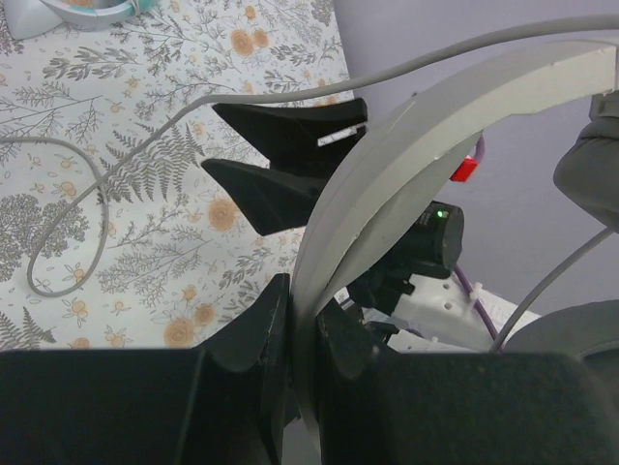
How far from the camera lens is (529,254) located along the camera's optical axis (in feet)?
2.21

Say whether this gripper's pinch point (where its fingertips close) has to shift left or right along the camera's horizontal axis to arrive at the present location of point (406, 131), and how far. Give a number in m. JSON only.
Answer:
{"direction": "right", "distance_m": 0.028}

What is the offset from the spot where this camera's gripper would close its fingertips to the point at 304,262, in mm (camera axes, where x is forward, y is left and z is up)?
(-41, -2, 11)

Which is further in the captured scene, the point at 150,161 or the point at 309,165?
the point at 150,161

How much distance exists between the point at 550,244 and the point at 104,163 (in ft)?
2.29

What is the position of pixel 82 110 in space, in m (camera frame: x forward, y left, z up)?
(0.423, 0.247, 0.141)

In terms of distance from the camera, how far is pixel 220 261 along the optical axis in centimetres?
54.1

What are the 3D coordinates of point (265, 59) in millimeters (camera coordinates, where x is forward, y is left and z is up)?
(605, 58, 282)

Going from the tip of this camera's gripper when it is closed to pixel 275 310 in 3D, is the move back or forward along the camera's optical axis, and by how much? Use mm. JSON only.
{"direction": "back", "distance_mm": 47}

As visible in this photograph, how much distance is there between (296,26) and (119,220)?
0.45 m

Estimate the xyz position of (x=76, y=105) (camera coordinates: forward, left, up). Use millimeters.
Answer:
(419, 252, 146)

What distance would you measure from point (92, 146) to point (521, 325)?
494mm

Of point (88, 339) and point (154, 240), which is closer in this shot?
point (88, 339)

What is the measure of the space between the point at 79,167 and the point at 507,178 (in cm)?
65.3

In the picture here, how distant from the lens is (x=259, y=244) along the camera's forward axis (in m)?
0.59

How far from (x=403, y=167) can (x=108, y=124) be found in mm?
446

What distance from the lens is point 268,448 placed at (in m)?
0.08

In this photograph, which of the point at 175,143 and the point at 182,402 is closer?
the point at 182,402

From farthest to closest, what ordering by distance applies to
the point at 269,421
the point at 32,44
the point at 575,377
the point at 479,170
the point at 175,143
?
the point at 479,170, the point at 175,143, the point at 32,44, the point at 269,421, the point at 575,377

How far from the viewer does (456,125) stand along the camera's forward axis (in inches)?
3.49

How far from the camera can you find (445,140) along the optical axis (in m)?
0.09

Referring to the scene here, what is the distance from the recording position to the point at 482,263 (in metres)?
0.74

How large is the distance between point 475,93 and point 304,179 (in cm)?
19.4

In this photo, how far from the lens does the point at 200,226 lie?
0.52m

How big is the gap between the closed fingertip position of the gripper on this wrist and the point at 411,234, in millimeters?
208

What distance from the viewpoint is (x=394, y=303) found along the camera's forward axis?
399 millimetres

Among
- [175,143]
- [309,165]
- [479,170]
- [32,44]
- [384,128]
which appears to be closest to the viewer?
[384,128]
